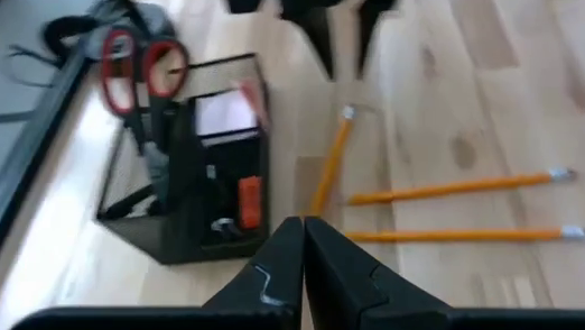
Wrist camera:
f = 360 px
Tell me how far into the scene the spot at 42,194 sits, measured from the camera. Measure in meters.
0.409 meters
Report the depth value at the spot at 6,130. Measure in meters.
2.004 meters
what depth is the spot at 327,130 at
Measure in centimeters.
37.5 centimeters
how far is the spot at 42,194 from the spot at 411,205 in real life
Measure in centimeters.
40.7 centimeters
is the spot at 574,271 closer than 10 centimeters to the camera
no
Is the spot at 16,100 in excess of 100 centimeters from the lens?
yes
